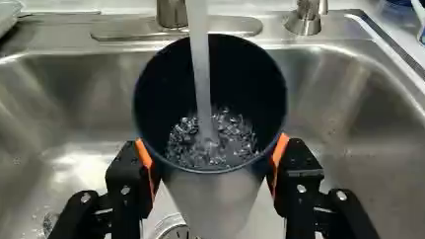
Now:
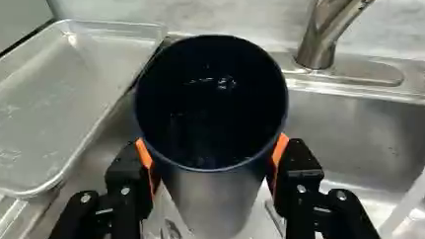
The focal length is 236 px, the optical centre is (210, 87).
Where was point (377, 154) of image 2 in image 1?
hidden
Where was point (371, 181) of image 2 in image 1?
hidden
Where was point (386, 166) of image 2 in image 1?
hidden
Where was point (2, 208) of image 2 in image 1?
out of view
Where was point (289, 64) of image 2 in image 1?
[156, 27]
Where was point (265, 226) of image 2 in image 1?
[162, 196]
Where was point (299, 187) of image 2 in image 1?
on the gripper
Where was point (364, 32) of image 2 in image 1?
out of view
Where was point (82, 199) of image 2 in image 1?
on the gripper
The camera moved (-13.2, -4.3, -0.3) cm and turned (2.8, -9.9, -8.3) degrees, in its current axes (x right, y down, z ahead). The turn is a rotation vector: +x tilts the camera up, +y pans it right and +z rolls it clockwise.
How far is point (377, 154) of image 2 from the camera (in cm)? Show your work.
Same point in image 1: hidden, so can't triangulate
Depth by eye ≈ 37.8 cm
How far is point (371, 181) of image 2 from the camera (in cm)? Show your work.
Same point in image 1: hidden, so can't triangulate
Depth by eye ≈ 40.7 cm
